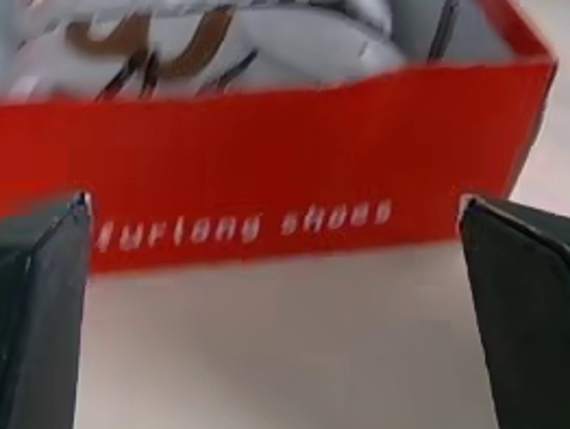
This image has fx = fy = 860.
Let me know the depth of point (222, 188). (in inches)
10.7 inches
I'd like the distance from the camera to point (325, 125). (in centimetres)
26.5 centimetres
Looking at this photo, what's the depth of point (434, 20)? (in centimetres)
34.9 centimetres
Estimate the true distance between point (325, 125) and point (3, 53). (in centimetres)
15.9 centimetres
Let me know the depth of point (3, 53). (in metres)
0.349 metres
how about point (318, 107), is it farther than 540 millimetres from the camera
No
